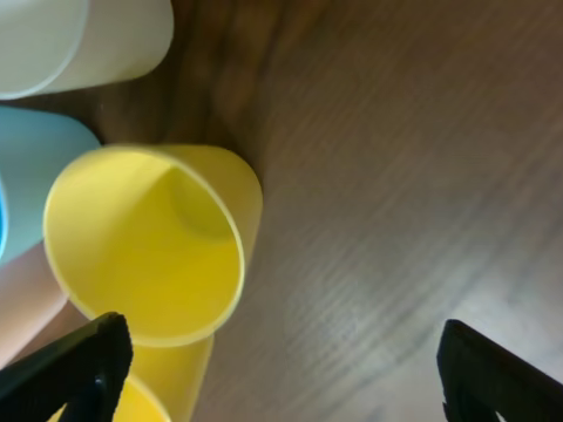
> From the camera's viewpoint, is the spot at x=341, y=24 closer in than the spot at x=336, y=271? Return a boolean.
true
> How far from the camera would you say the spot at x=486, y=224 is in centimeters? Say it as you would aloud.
nineteen centimetres
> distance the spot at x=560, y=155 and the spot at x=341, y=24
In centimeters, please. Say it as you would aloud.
twelve centimetres
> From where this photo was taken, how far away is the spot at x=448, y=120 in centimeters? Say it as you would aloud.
eighteen centimetres
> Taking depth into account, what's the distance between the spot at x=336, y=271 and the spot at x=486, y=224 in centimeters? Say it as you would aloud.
eight centimetres
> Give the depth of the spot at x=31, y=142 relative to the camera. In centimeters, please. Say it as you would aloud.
sixteen centimetres
